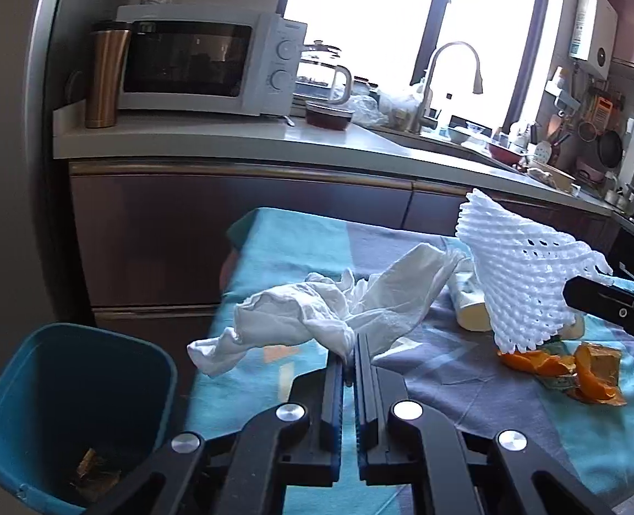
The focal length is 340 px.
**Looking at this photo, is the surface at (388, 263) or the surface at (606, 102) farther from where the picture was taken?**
The surface at (606, 102)

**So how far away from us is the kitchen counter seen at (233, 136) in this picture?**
Approx. 22.0 in

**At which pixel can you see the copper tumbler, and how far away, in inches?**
(104, 78), 18.1 in

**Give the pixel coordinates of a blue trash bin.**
(74, 414)

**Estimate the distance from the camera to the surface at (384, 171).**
Approx. 27.5 in

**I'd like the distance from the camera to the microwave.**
Approx. 24.5 in

